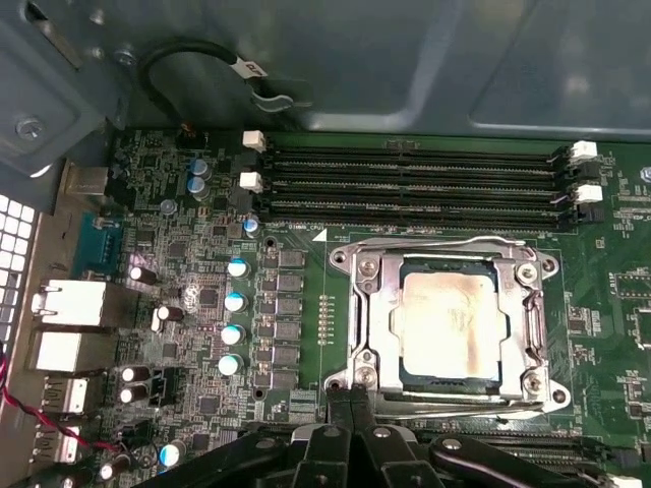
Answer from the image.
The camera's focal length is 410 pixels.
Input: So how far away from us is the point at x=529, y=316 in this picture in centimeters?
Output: 17.1
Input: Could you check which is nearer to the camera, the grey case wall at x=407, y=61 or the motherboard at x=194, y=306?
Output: grey case wall
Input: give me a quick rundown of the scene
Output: An open grey computer case holds a green circuit board with a processor in a metal socket frame. Long black memory slots with white end clips run above the socket, and ports and capacitors sit to the left. A black gripper reaches in from the bottom edge.
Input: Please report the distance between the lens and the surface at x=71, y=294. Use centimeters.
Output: 15.2
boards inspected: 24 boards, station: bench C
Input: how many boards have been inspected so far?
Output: 24 boards
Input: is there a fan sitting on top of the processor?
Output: No, there's no fan on the processor.
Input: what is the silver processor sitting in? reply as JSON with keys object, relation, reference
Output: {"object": "silver processor", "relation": "in", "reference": "metal socket frame"}
